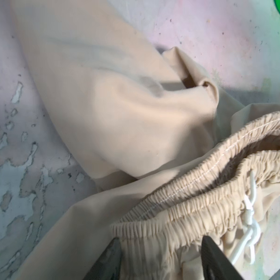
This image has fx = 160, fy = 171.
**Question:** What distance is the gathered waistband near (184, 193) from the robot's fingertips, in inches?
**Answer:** about 1.4 in

